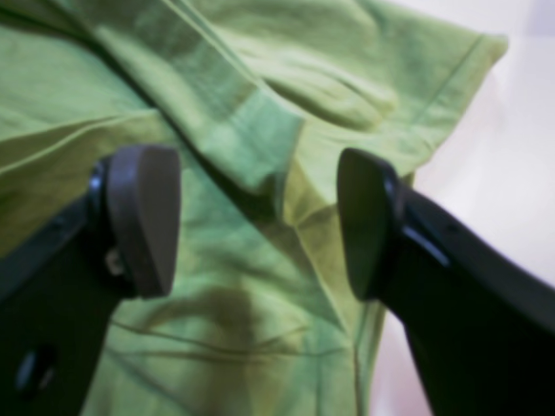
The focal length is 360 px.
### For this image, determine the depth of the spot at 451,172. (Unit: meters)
I'd say 0.191 m.

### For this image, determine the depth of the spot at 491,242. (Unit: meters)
I'd say 0.192 m.

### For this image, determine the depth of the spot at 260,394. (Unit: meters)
I'd say 0.152 m.

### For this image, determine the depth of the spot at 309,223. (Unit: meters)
I'd say 0.165 m.

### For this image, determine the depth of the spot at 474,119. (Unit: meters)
I'd say 0.198 m.

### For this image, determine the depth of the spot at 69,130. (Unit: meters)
I'd say 0.139 m.

